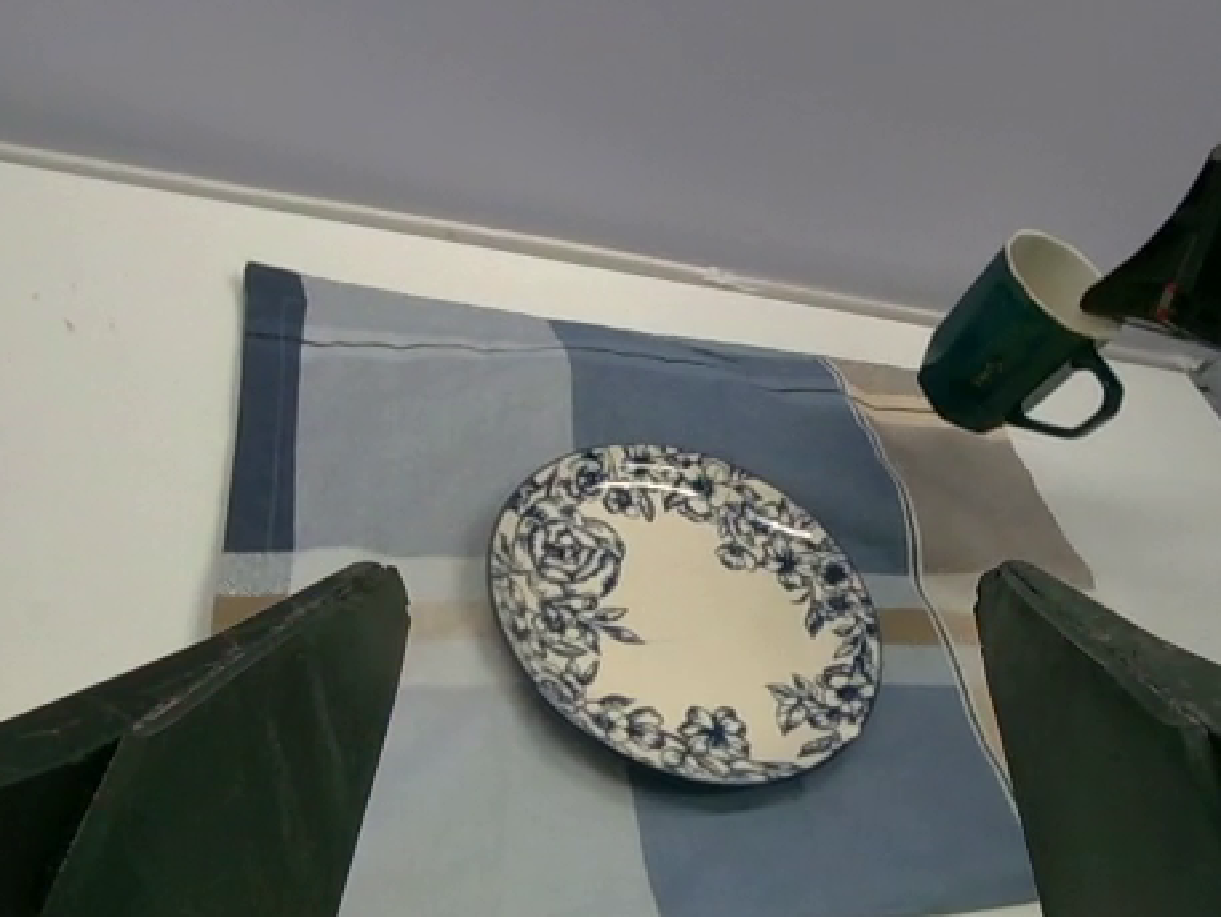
From the image, the width of the mug is estimated at 0.097m.
The 3D distance between the mug at <1019, 334> and the cloth at <395, 414> comes to 0.350m.
To fit around the plate, the fingers should spread 0.214m.
In camera coordinates, the plate has a depth of 0.552m.
